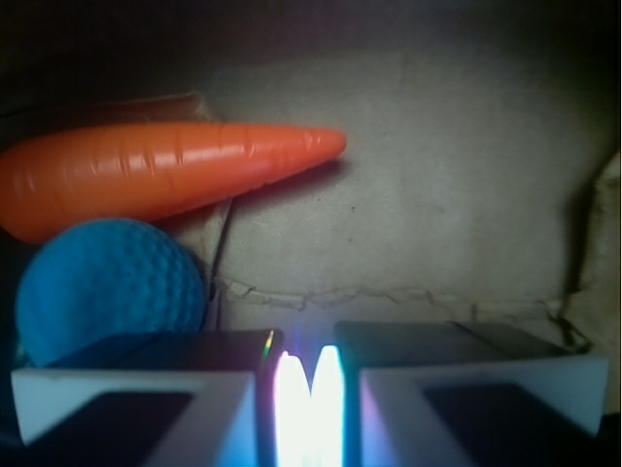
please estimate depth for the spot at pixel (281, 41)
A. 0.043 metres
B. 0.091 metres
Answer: B
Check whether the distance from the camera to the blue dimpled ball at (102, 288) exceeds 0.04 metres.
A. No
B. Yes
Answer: B
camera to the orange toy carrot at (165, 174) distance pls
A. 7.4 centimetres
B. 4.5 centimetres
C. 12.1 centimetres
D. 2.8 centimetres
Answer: A
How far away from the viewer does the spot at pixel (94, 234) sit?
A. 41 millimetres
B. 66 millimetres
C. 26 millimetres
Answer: B
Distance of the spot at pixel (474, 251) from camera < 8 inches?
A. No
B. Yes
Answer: B
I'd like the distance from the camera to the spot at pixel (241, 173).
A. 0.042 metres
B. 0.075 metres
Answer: B
